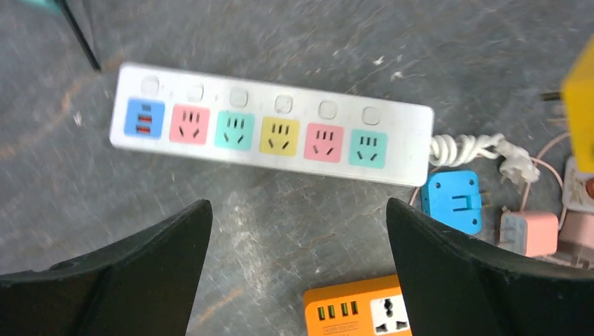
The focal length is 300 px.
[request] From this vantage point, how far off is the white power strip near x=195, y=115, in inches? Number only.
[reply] 11.0
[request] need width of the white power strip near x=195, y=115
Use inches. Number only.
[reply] 3.0
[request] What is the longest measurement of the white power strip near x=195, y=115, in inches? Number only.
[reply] 11.7
